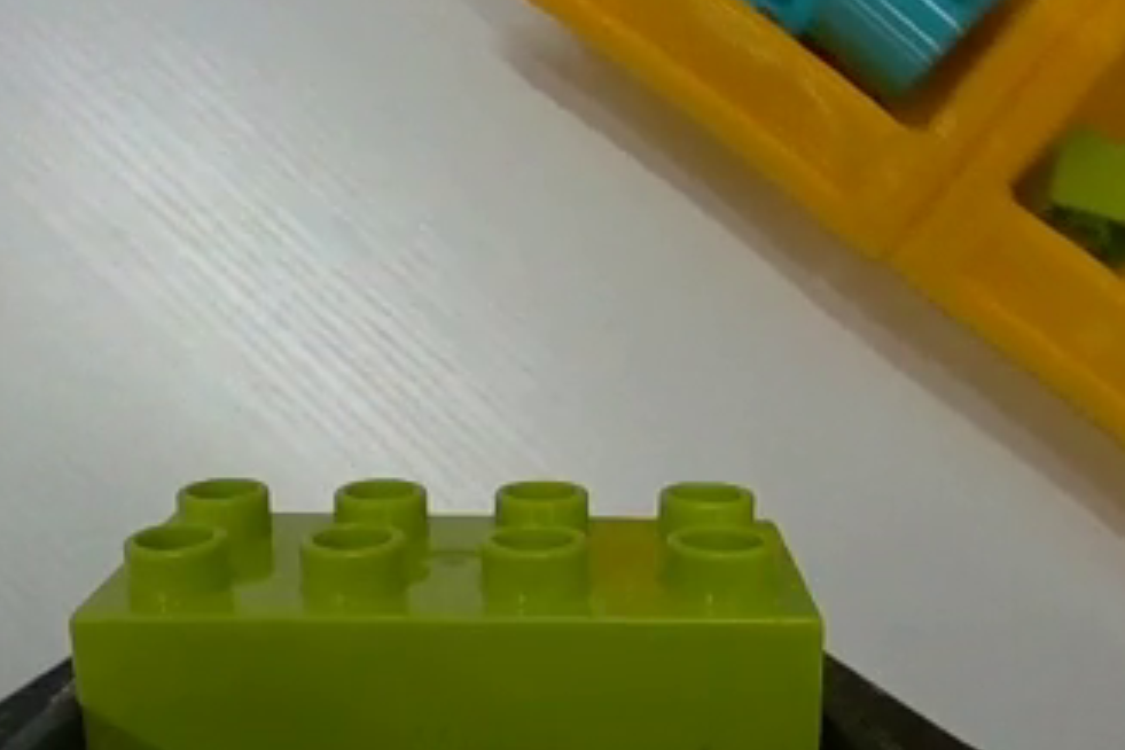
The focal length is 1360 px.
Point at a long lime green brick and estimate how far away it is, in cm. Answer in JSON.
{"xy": [541, 662], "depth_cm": 11.2}
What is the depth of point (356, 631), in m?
0.112
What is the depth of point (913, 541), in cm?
33.2
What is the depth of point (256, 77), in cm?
35.6
